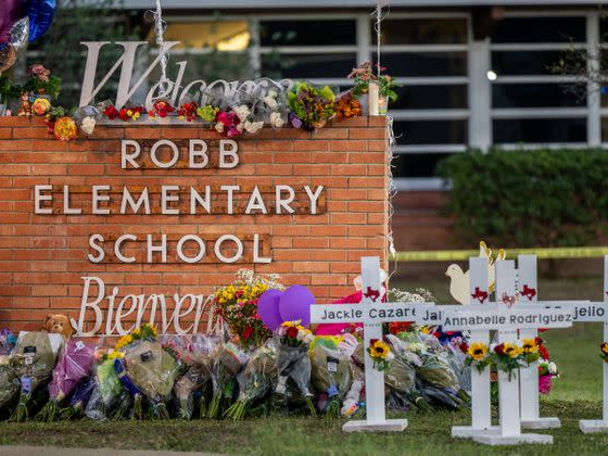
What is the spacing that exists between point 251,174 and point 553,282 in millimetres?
18161

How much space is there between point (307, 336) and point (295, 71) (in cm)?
2506

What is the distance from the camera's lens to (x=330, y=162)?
19.6 meters

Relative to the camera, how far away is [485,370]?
1481 cm

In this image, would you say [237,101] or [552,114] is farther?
[552,114]

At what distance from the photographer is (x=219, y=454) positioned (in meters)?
14.0

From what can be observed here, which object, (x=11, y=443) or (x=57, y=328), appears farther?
(x=57, y=328)

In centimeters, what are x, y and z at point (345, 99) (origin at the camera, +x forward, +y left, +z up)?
(1950, -32, 98)

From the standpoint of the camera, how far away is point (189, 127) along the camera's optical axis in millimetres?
19702

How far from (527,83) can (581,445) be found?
27620mm

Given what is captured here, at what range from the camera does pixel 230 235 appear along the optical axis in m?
19.7

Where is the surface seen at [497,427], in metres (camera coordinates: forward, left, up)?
(15.23, -1.16, -1.19)

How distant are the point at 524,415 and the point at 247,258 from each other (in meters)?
4.30

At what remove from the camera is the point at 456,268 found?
18935 mm

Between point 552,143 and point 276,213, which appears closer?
point 276,213

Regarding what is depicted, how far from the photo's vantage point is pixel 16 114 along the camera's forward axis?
2050 cm

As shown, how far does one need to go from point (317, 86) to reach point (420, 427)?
446cm

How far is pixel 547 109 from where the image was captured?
4181cm

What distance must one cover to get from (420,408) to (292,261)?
8.62 feet

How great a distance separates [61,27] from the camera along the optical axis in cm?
3725

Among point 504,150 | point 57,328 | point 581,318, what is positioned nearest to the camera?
point 581,318

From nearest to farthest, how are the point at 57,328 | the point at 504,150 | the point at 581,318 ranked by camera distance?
1. the point at 581,318
2. the point at 57,328
3. the point at 504,150

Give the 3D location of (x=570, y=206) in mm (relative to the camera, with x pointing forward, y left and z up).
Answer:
(37719, -3938, 313)
